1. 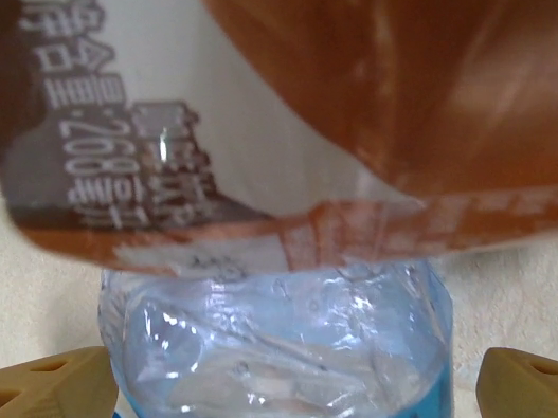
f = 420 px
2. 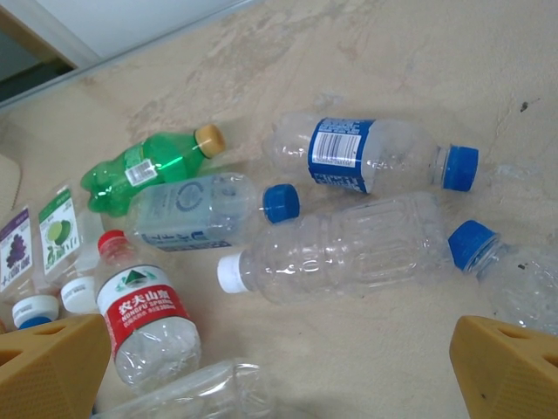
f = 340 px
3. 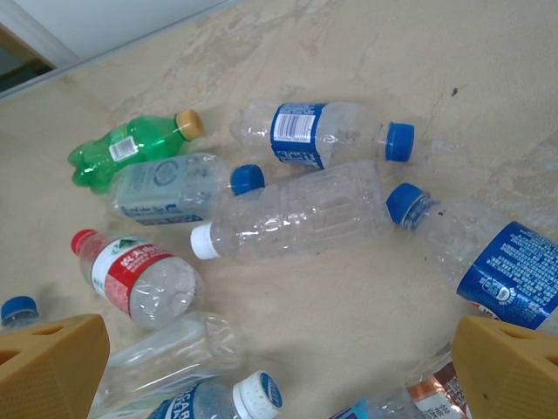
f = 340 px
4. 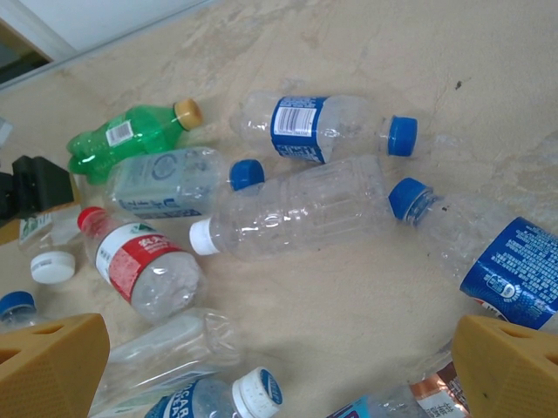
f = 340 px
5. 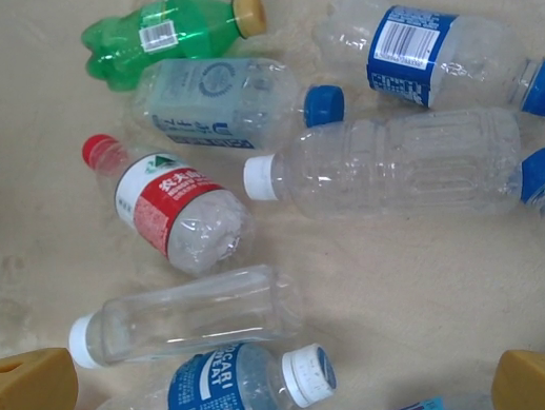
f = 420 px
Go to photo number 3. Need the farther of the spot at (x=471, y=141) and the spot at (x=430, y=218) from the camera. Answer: The spot at (x=471, y=141)
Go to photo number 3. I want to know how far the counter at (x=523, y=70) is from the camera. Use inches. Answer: 11.2 inches
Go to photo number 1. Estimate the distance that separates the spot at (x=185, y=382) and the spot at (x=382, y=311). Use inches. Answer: 1.4 inches
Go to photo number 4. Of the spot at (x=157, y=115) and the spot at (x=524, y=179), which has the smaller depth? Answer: The spot at (x=524, y=179)
